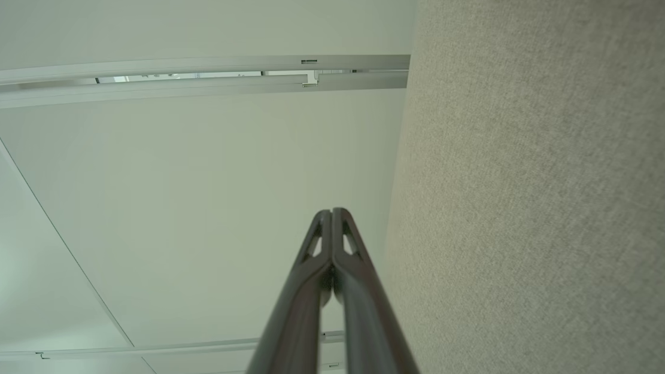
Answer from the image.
**Compared with point x=198, y=7, is point x=495, y=121 closer to the camera?**
yes

**Could you estimate how far point x=152, y=139 is from the camera? Use centimetres.**
69.4 cm

**Which of point x=465, y=246 and point x=428, y=311 is at the greater distance from the camera?**
point x=428, y=311

**Estimate the distance from the camera to point x=176, y=225. Use centimetres.**
82.0 cm

**In the actual world, point x=176, y=225 is how far from point x=465, y=246? Use centimetres.**
80.5 cm

